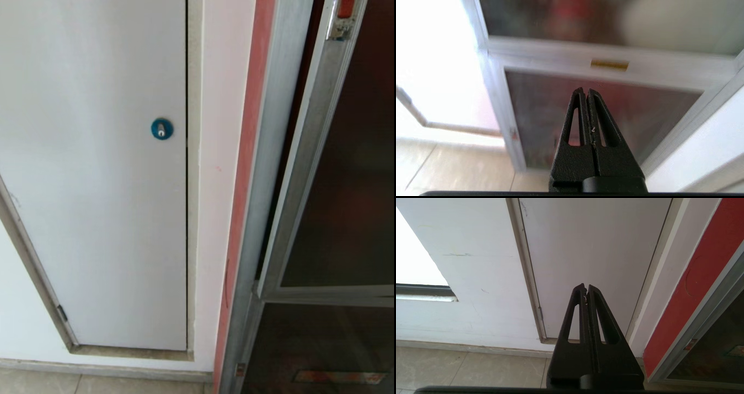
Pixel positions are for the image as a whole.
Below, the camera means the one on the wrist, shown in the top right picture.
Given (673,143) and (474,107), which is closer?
(673,143)

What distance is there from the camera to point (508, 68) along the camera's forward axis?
18.47 inches

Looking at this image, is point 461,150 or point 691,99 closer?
point 691,99

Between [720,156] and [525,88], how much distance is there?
0.55 metres

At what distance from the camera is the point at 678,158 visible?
63.0 centimetres

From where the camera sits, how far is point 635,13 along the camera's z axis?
34.8cm

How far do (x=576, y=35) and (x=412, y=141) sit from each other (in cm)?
143.5

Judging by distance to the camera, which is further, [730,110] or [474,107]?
[474,107]

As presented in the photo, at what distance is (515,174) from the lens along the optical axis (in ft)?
3.65

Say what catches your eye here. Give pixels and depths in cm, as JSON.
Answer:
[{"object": "door", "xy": [559, 16], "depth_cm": 36.5}]

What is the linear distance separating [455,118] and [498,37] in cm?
87.0

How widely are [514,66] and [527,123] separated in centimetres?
25.2

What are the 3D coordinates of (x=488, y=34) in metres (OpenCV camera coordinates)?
(-0.193, -0.146, 0.408)

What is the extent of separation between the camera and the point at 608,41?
1.286 feet

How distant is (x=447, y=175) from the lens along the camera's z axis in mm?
1074

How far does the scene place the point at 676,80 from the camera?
0.44m

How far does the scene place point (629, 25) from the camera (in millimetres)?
364

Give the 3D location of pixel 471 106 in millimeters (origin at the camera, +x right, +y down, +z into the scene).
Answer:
(-539, 45, 951)
